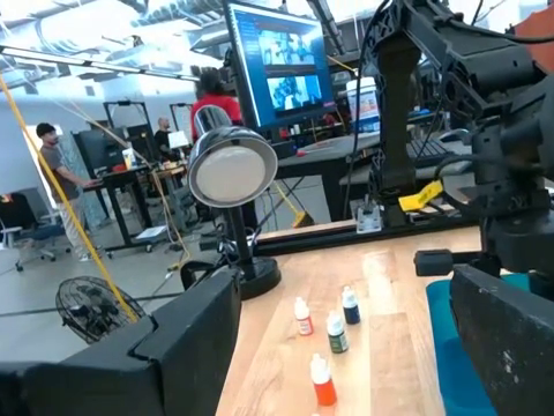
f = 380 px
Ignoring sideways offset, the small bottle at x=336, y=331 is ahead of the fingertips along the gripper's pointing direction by 25.7 centimetres.
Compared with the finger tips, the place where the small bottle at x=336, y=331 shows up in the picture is lower.
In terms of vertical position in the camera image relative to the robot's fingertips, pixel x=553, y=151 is further up.
